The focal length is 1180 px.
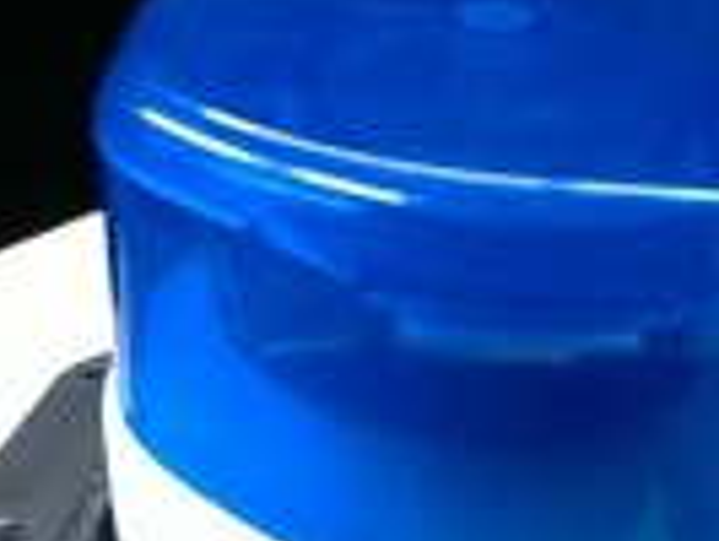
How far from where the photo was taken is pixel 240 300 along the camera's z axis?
62 mm

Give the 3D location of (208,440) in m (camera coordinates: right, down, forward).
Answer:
(-0.008, 0.010, 0.066)

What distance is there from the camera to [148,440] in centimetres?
7.1

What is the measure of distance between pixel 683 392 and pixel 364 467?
17 mm

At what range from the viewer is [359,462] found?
0.062 meters

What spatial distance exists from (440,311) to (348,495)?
0.039 ft

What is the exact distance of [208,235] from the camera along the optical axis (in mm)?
62

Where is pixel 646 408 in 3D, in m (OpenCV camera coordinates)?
(0.015, 0.007, 0.059)

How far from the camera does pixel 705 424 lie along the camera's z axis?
6.0cm

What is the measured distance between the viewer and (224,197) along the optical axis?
61 millimetres

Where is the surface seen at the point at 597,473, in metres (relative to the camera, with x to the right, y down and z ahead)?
(0.012, 0.011, 0.060)

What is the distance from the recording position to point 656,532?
0.062 m

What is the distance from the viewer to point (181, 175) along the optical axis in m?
0.063

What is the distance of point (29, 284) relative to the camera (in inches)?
21.85
